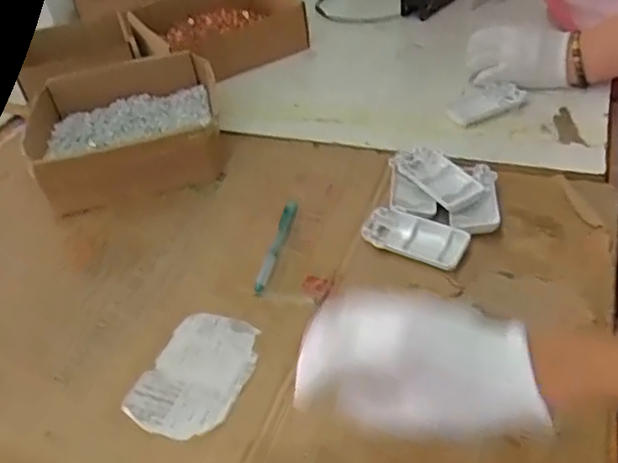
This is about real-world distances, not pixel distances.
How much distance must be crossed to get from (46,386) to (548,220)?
465 millimetres

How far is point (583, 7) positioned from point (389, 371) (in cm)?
61.8

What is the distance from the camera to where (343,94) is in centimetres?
77.7

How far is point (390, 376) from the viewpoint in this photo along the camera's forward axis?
38.5 cm

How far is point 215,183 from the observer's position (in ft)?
2.31

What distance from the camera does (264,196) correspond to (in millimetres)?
671

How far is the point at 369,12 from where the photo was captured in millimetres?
971

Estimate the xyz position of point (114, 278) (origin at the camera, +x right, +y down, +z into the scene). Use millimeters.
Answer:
(-187, 46, 614)

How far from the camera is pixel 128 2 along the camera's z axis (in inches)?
37.68

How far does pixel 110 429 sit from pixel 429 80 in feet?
1.78

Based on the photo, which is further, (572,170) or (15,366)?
(572,170)

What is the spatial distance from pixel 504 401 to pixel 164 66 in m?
0.60

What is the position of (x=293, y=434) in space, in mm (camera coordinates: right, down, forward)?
(-11, 146, 458)

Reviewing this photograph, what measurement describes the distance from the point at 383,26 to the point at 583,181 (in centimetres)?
41.4

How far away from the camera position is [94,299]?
0.60 meters

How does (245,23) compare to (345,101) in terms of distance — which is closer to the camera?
(345,101)

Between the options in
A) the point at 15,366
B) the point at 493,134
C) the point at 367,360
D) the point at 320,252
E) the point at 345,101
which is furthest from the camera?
the point at 345,101

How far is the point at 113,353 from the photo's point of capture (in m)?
0.54

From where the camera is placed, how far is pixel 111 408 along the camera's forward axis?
498 millimetres

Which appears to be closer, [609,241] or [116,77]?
[609,241]

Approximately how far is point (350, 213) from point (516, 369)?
0.29m

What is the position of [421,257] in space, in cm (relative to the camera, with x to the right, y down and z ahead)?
(10.2, 2.4, 57.9)

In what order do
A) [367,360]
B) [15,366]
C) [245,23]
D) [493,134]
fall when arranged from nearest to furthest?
[367,360], [15,366], [493,134], [245,23]
